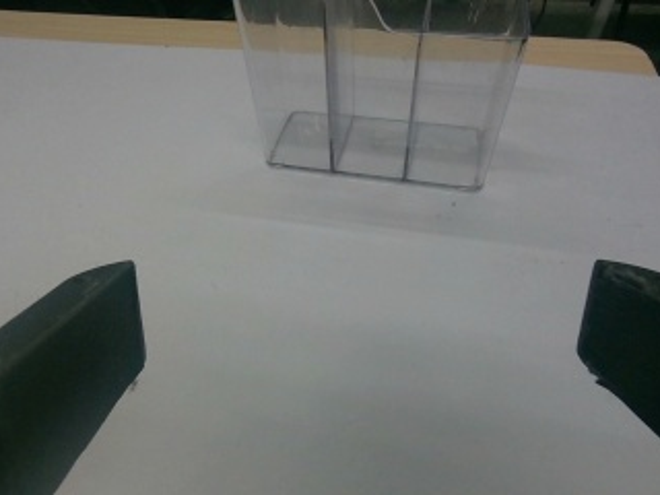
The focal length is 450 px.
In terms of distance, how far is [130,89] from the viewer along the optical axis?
13.13 inches

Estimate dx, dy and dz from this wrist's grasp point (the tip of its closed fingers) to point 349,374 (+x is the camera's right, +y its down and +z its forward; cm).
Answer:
(0.2, 4.5, 7.0)

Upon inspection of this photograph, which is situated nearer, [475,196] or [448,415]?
[448,415]

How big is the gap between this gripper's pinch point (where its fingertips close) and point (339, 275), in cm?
10.3

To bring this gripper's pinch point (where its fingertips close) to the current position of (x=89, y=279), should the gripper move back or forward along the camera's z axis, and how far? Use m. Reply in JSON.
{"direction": "back", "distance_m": 0.035}

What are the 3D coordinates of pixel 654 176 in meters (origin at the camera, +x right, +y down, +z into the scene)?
(0.178, -0.039, 0.250)

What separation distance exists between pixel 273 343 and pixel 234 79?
225mm

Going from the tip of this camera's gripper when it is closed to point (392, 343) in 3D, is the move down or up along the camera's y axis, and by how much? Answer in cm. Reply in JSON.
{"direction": "down", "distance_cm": 3.4}

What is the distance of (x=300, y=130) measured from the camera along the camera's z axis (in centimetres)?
25.3

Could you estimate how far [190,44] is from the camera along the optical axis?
42.1 cm

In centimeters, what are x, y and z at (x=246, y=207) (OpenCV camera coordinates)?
(-4.6, -2.2, 24.8)

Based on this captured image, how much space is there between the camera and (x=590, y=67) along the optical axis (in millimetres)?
363

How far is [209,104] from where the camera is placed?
31.6 cm

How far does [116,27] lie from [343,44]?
35.5 centimetres

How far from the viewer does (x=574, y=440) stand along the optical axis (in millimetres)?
163

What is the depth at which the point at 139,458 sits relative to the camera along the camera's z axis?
0.16 meters

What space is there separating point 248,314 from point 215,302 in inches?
0.70

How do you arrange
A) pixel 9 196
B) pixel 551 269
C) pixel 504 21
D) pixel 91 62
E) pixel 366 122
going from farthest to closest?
pixel 91 62, pixel 9 196, pixel 366 122, pixel 551 269, pixel 504 21

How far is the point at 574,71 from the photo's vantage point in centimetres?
31.9

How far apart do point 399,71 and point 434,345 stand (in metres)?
0.13

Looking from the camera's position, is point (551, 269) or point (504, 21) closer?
point (504, 21)

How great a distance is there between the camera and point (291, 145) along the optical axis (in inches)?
10.29

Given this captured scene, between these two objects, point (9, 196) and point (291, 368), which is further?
point (9, 196)

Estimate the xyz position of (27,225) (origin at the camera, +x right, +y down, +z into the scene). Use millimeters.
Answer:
(-169, -12, 245)

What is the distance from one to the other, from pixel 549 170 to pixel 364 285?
13.3 centimetres

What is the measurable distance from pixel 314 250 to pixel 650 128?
221 millimetres

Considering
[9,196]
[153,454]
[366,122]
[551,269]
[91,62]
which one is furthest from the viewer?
[91,62]
